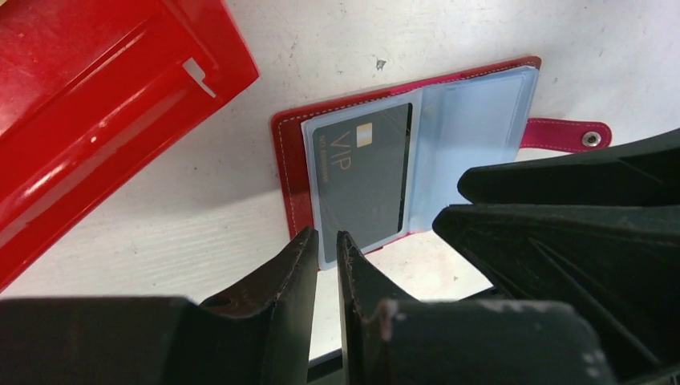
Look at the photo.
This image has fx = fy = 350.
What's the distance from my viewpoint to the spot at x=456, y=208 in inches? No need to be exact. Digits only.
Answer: 5
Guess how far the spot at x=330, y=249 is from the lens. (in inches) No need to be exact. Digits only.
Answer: 8
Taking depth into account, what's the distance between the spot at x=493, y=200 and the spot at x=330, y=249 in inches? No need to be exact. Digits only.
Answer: 4
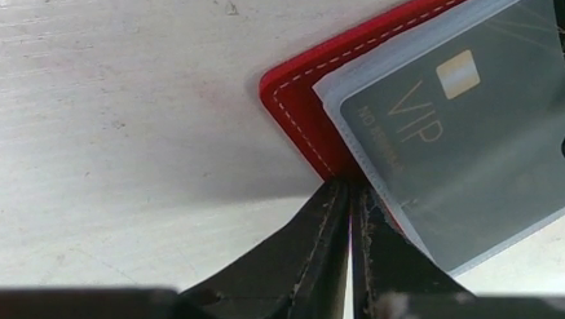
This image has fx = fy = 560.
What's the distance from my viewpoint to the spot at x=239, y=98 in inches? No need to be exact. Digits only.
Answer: 5
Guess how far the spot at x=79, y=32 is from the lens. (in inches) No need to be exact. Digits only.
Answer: 4
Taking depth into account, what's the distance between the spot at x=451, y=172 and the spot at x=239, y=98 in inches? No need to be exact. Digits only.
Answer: 2
